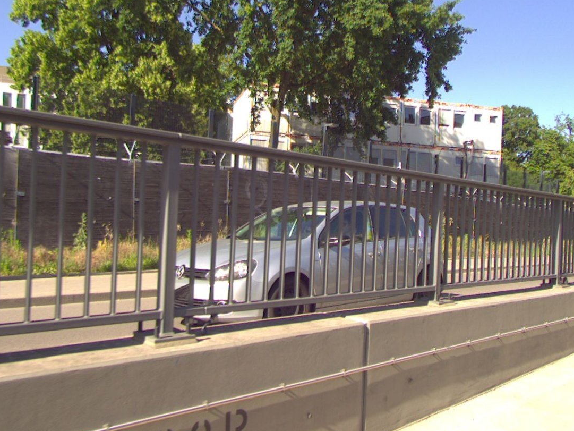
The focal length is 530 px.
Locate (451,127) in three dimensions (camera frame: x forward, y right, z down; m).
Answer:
(34.24, 10.53, -5.41)

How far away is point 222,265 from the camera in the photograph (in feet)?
17.7

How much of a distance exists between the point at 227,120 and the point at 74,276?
31.5m

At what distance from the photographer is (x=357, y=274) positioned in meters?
6.02

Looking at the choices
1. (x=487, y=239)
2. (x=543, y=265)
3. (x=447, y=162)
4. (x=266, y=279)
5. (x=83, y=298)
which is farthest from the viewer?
(x=447, y=162)

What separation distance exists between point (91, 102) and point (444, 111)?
22.4 meters

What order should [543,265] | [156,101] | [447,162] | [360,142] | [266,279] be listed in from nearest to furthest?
[266,279]
[543,265]
[360,142]
[447,162]
[156,101]

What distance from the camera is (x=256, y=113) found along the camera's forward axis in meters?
25.9

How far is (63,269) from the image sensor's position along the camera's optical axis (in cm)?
935

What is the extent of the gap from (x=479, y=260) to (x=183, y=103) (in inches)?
1292

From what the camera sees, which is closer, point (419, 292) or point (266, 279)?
point (266, 279)

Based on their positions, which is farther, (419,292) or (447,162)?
(447,162)

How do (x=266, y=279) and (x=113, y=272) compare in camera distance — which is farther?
(x=113, y=272)

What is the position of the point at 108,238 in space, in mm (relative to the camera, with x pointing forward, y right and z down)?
(11094, -3807, 475)

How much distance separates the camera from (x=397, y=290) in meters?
6.57

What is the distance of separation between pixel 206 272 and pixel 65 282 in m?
3.68

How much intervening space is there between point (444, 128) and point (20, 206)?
29.0 m

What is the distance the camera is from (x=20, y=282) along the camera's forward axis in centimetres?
792

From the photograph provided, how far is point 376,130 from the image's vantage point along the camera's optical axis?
2658cm

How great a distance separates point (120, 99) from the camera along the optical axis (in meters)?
32.6

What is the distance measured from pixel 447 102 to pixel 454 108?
61 centimetres

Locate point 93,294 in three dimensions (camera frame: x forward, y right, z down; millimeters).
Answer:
(7610, -2825, 1110)

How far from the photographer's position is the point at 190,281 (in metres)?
5.60
